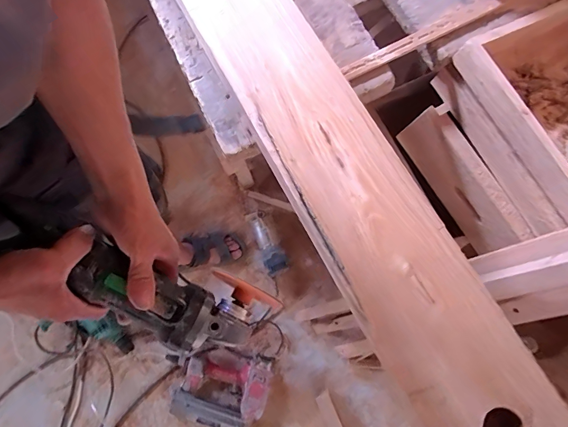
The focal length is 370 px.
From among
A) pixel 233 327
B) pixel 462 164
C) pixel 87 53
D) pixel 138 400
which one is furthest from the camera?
pixel 138 400

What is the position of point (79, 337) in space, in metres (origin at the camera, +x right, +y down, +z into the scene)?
(-0.632, 0.381, 1.146)

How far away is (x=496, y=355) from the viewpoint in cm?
41.9

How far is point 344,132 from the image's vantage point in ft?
1.552

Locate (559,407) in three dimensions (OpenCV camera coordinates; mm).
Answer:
(286, 200, 407)

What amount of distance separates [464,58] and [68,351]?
51.24 inches

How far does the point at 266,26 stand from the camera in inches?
20.16

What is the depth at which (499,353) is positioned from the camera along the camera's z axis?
41.9 cm

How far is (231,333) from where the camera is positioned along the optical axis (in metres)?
0.410

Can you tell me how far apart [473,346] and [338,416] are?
2.719 ft

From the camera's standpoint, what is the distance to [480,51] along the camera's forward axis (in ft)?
1.863

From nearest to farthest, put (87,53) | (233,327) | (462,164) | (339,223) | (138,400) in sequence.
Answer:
(87,53) < (233,327) < (339,223) < (462,164) < (138,400)

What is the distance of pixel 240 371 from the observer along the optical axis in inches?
42.69

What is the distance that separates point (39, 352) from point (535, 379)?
127.6 cm

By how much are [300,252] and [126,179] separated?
928 mm

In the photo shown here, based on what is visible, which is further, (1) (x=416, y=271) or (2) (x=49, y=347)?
(2) (x=49, y=347)

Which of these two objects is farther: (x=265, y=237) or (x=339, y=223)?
(x=265, y=237)

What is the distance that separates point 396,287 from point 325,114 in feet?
0.756

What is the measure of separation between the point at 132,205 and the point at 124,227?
25 millimetres

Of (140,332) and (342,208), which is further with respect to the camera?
(140,332)

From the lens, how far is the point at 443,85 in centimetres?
65.3

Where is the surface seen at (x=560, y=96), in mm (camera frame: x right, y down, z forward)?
(496, -211, 674)

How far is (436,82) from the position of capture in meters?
0.663
